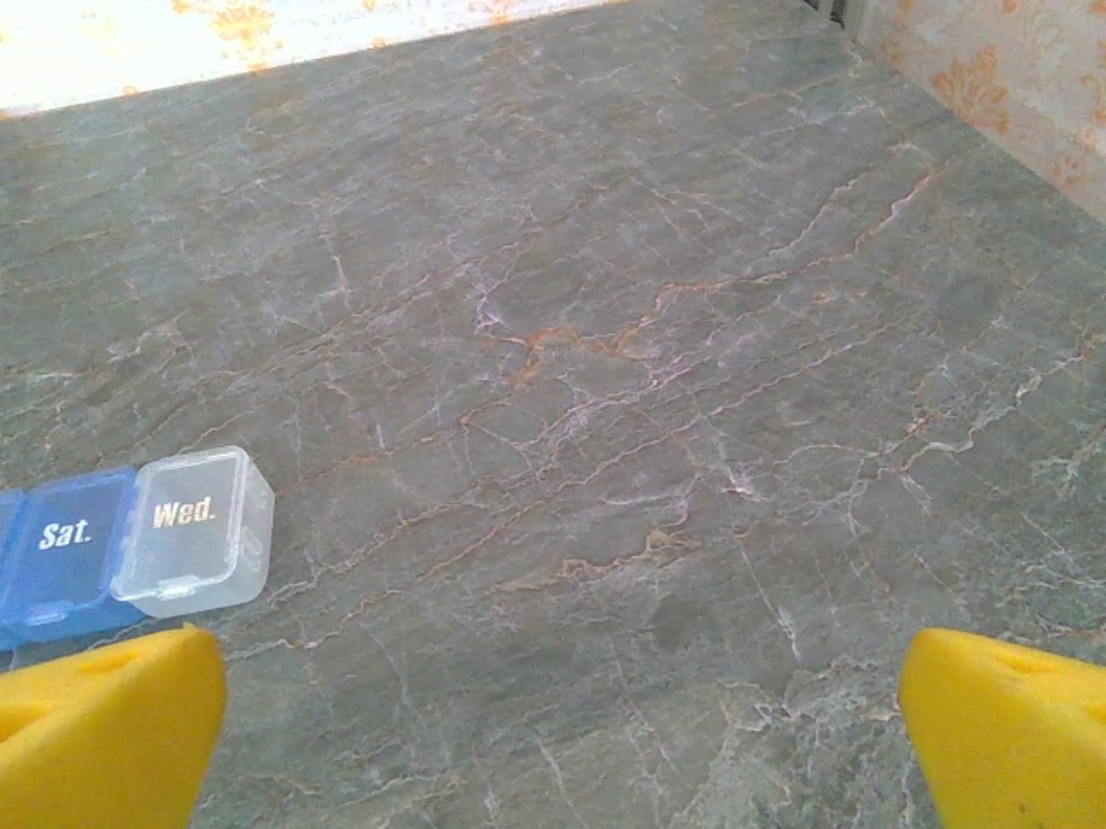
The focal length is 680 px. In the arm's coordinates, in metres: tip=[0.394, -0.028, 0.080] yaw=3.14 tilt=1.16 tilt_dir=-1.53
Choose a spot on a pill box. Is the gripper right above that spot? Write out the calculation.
Pill box: at (201, 517)
Going straight down, the gripper lands at: (593, 773)
Gap right in the picture ≈ -0.092 m
Gap up in the picture ≈ 0.053 m
Picture right, in the arm's axes = (cos(yaw), sin(yaw)) = (cos(3.14), sin(3.14)) = (-1.000, 0.002)
Picture up, in the arm's axes = (-sin(yaw), cos(yaw)) = (-0.002, -1.000)
Move = gap right × picture right + gap up × picture up = -0.092 × (-1.000, 0.002) + 0.053 × (-0.002, -1.000) = (0.092, -0.053) m
Target = tip + move = (0.394, -0.028) + (0.092, -0.053) = (0.486, -0.081) m
Length of the move = √(0.092² + (-0.053)²) = 0.106 m
Lined up (within 0.02 m)? 0.106 ≥ 0.02, so no
